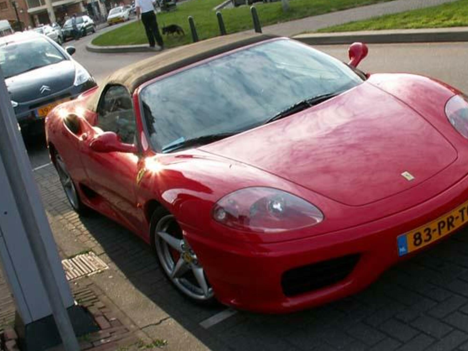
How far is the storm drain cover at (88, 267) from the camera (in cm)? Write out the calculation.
Edge pixels: (65, 275), (106, 263)
Real size ≈ 31.4 cm
Size in pixels = √((106 − 65)² + (275 − 263)²) = 43 px
Focal length ≈ 730 px
Distance from the camera = focal length × real size ÷ size in pixels = 730 × 31.4 ÷ 43 = 533.1 cm
